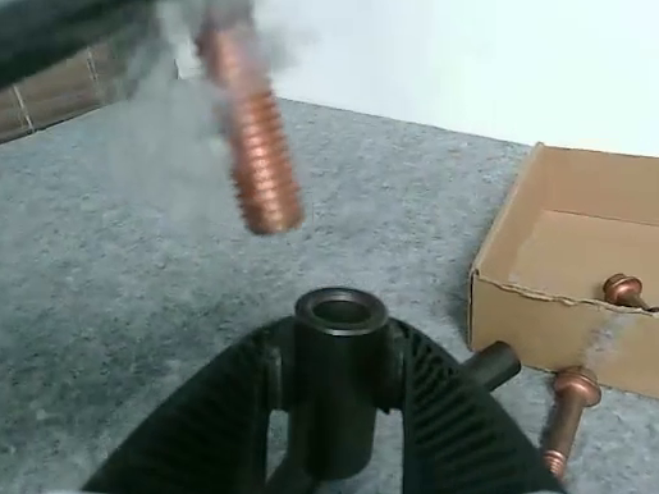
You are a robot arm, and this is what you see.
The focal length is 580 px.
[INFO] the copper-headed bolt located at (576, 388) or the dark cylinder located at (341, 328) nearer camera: The dark cylinder.
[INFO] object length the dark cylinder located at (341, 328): 4 centimeters.
